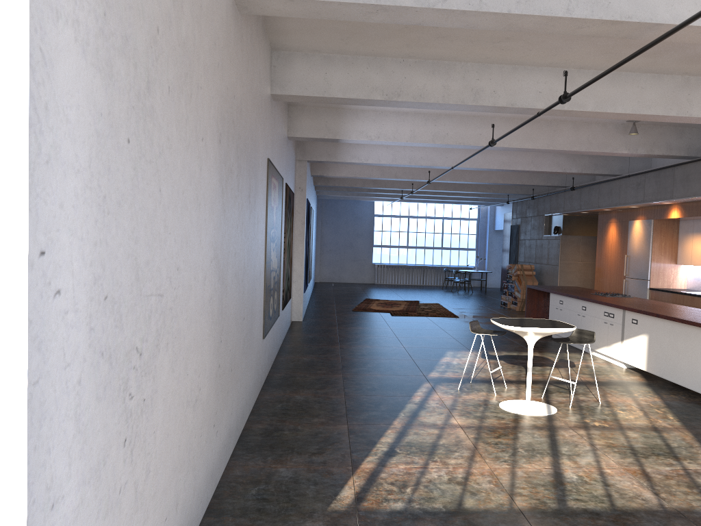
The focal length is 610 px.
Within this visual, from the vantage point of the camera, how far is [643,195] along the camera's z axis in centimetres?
1180

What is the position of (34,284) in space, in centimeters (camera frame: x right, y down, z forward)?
(-86, 2, 152)

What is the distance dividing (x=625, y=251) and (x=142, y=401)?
1282 cm

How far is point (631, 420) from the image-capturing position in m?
6.36

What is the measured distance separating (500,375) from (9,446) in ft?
24.2

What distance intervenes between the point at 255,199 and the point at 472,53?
10.0 ft

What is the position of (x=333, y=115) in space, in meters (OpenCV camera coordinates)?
(-0.72, -2.67, 10.08)

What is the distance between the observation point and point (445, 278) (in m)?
24.5

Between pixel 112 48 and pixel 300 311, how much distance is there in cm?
1133

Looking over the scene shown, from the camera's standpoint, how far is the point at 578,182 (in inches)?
645

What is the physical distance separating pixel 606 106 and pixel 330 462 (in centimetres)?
546

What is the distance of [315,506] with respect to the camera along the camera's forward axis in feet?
13.2

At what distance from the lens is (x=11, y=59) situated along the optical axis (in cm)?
146

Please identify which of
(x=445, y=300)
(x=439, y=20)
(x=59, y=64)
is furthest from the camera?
(x=445, y=300)

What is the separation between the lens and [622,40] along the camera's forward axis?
20.8 feet

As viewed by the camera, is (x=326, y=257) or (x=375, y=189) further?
(x=326, y=257)

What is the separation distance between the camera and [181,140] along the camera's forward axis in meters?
2.96

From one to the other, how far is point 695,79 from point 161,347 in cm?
742

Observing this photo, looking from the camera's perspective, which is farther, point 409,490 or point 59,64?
point 409,490

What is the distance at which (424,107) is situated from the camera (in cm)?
759

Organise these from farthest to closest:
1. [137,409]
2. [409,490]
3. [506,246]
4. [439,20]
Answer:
1. [506,246]
2. [439,20]
3. [409,490]
4. [137,409]

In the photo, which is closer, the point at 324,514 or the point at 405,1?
the point at 324,514

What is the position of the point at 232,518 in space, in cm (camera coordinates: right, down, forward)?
(-90, 152, 381)
